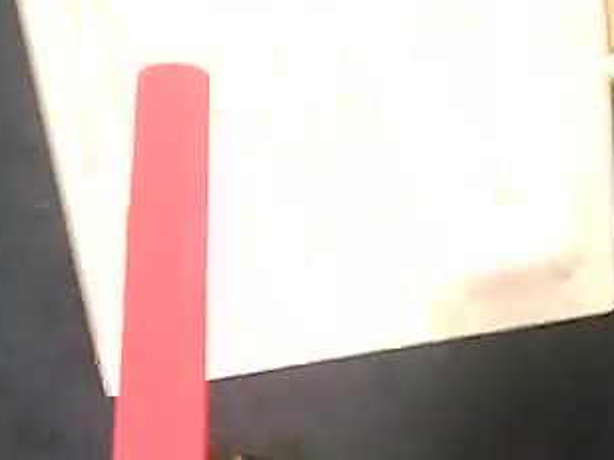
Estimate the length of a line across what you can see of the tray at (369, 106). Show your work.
Physical span: about 12.1 cm
Edges: (48, 140), (609, 110)
Span in the image = sqrt((609 - 48)^2 + (140 - 110)^2) = 562 px
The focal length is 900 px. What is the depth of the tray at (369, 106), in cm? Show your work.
Distance = focal length * physical span / span in the image = 900 * 12.1 / 562 = 19.4 cm
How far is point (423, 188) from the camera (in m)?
0.202
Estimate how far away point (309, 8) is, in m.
0.190
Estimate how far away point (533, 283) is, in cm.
20.8
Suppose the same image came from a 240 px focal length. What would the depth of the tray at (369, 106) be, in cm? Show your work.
Distance = focal length * physical span / span in the image = 240 * 12.1 / 562 = 5.2 cm
